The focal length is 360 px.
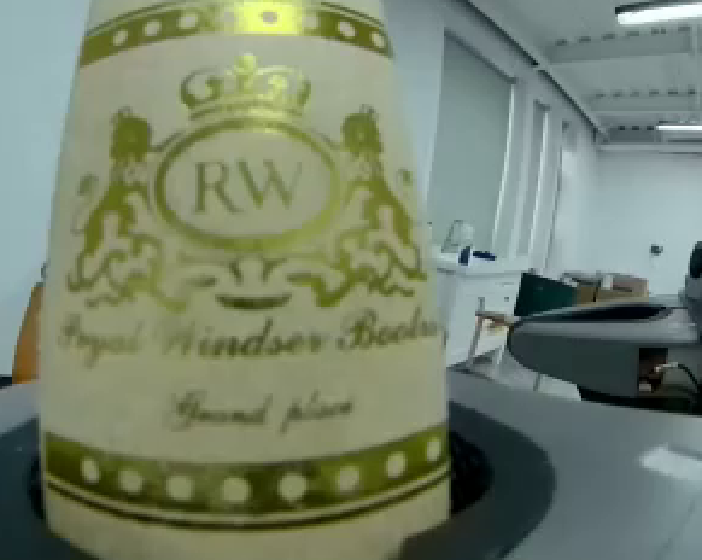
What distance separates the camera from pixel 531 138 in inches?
139.12

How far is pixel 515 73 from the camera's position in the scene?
3.032 metres

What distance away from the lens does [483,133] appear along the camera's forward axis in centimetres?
298.8

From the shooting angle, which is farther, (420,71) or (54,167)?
(420,71)

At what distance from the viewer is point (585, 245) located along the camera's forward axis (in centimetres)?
494.0

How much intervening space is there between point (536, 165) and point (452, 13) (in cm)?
209.3

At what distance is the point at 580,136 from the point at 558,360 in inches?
214.68

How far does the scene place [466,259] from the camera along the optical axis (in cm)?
209.6

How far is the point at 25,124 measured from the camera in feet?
2.802

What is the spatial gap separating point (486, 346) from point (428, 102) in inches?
65.84

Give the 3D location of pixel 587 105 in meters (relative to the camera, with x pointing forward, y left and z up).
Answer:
(4.003, -3.070, 1.970)

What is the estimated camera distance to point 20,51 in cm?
75.1

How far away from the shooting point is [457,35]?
231.8 centimetres

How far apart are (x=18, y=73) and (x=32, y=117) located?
172 millimetres

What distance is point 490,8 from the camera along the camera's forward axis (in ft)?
7.364

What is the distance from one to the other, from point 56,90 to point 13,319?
0.896 metres

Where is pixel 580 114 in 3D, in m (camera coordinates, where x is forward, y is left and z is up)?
(4.188, -3.059, 1.924)

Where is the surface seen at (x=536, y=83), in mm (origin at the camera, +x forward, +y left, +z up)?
(3322, -2010, 1882)

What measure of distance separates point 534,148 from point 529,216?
71.3 centimetres
